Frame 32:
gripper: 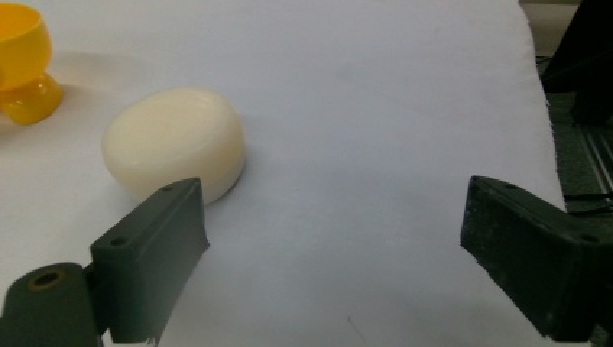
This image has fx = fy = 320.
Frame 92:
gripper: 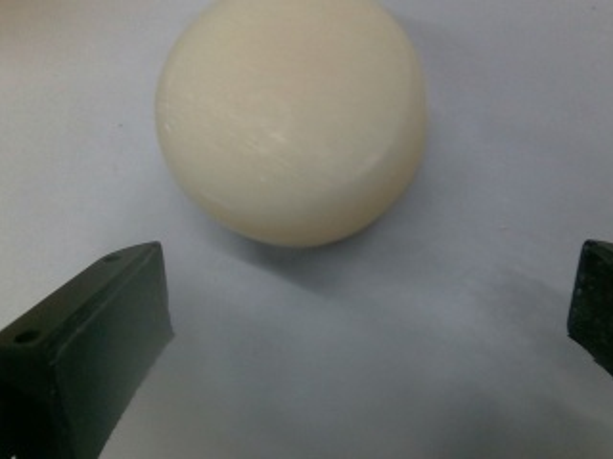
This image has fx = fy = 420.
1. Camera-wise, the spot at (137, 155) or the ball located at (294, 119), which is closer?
The ball located at (294, 119)
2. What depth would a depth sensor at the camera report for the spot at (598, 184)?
115 millimeters
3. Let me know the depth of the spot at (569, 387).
107 millimeters
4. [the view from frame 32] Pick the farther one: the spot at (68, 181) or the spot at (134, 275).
The spot at (68, 181)
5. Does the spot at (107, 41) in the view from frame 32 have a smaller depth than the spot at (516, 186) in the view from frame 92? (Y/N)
N
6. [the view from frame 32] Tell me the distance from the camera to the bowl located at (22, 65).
196 millimeters
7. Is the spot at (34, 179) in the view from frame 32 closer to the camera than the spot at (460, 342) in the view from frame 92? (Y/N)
N
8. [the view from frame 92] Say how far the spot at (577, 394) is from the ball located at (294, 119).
103 millimeters
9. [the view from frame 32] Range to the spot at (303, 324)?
122 millimeters
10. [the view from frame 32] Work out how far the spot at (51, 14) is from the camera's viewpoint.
343 millimeters
